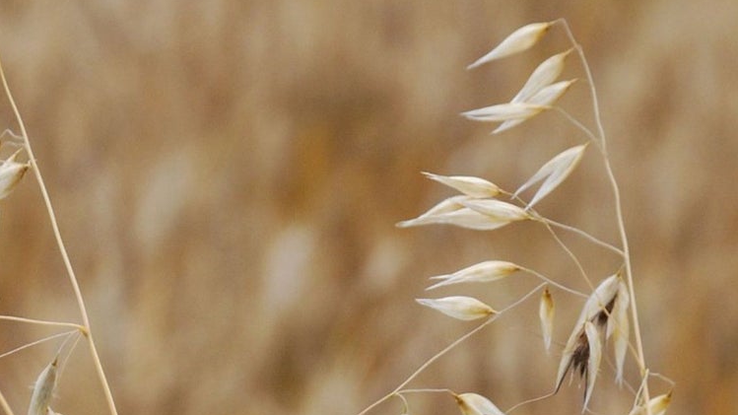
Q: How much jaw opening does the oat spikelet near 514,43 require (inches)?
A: roughly 0.2 in
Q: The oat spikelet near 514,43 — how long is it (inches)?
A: roughly 0.8 in
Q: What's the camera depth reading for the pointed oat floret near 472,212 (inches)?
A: roughly 15.2 in
